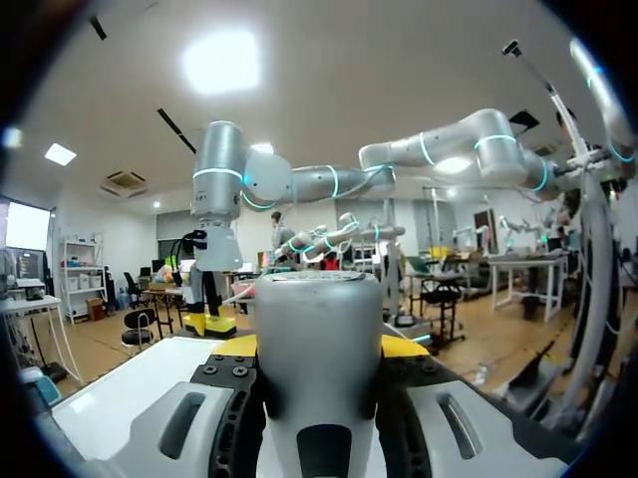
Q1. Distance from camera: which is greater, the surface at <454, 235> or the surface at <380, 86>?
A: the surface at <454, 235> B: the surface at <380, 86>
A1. A: the surface at <454, 235>

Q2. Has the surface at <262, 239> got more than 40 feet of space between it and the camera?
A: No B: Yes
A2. A: No

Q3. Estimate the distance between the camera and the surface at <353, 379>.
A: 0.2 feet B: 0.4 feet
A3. A: 0.2 feet

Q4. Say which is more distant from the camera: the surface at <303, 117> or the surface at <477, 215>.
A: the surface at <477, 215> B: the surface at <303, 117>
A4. A: the surface at <477, 215>

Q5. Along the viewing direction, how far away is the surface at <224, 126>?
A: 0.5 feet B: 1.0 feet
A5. B: 1.0 feet

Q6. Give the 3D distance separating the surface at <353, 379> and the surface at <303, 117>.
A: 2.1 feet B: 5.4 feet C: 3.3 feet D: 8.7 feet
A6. D: 8.7 feet

